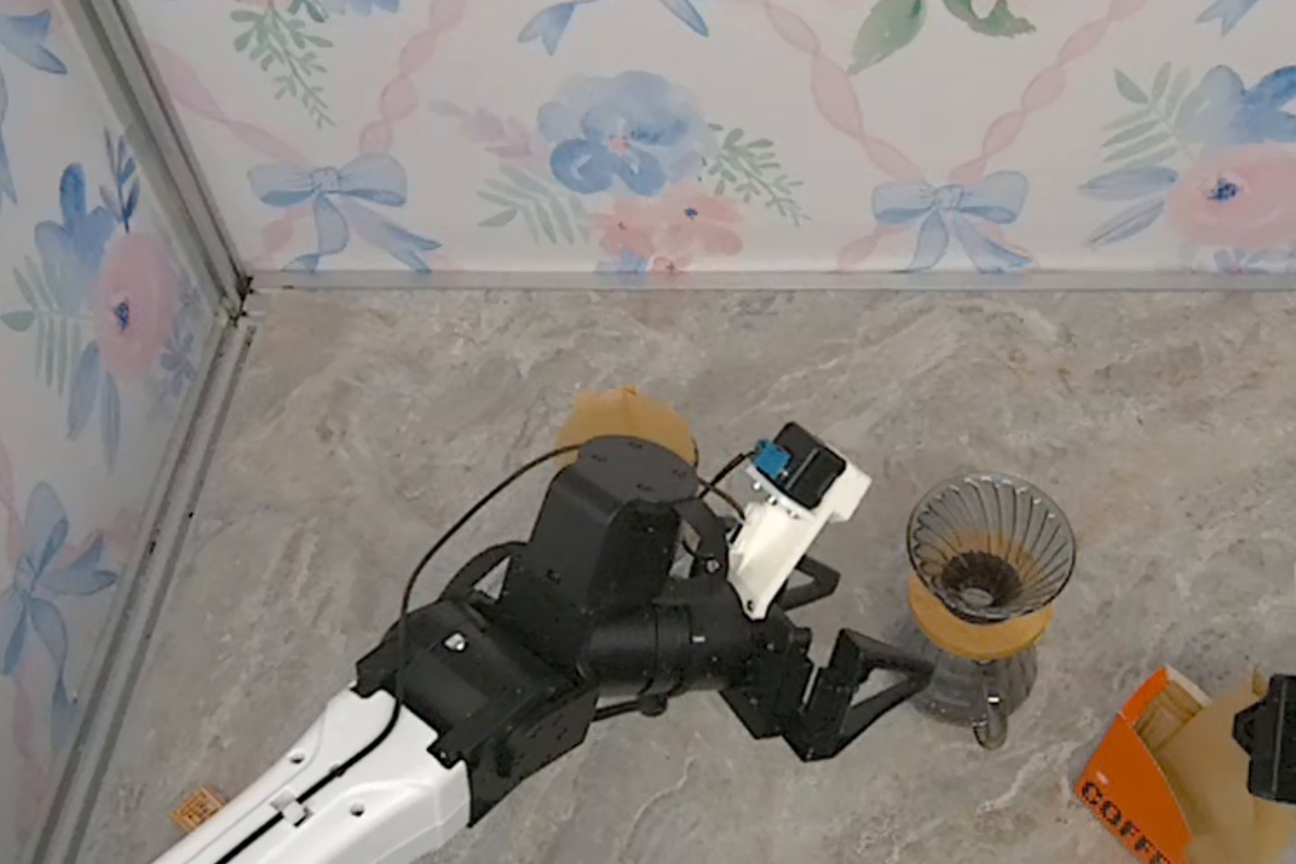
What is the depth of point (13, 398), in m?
0.917
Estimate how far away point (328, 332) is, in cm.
121.3
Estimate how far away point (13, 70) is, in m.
0.943
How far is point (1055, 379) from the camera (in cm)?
118.2
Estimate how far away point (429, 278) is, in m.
1.273
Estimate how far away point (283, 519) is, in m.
1.072
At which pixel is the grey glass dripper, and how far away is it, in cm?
(982, 545), 90.6 cm
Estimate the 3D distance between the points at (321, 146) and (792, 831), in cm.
72.3
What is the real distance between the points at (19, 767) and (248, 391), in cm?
36.8
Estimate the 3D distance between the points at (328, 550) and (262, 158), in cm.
37.8
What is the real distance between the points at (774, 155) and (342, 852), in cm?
82.5
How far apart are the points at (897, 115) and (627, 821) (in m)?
0.638
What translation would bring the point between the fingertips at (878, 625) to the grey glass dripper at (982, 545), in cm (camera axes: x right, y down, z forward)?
8.7, -2.7, 17.9
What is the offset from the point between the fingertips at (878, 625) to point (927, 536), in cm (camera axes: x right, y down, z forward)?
4.4, -3.6, 14.5
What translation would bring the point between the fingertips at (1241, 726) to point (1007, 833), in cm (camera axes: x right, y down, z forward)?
-11.9, 10.5, 12.4
